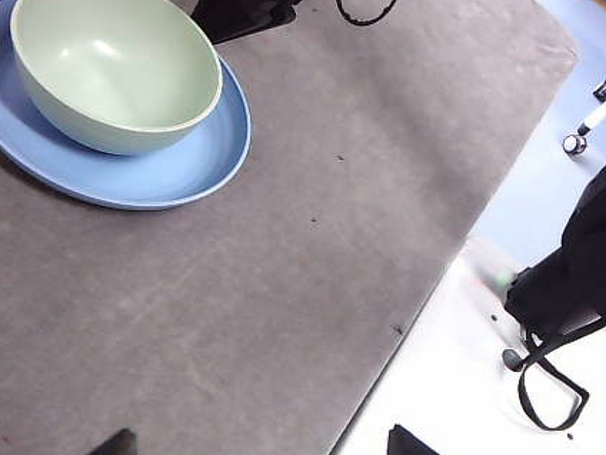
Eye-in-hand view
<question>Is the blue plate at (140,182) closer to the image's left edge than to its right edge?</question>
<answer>yes</answer>
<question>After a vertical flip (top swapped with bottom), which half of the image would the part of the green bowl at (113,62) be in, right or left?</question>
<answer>left</answer>
